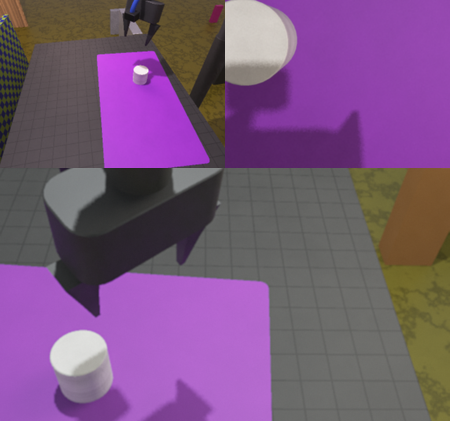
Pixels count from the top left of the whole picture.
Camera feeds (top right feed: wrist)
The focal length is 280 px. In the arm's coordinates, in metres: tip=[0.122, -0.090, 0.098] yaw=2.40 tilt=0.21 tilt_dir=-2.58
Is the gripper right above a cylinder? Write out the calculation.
Cylinder: pixel (247, 41)
Going straight down, the gripper lands at: (335, 79)
Error right in the image ≈ -0.054 m
Error up in the image ≈ 0.033 m
Image right, in the arm's axes = (cos(yaw), sin(yaw)) = (cos(2.40), sin(2.40)) = (-0.737, 0.675)
Image up, in the arm's axes = (-sin(yaw), cos(yaw)) = (-0.675, -0.737)
Move = error right × image right + error up × image up = -0.054 × (-0.737, 0.675) + 0.033 × (-0.675, -0.737) = (0.018, -0.061) m
Target = tip + move = (0.122, -0.090) + (0.018, -0.061) = (0.140, -0.151) m
Distance to move = √(0.018² + (-0.061)²) = 0.064 m
Lined up (within 0.02 m)? 0.064 ≥ 0.02, so no
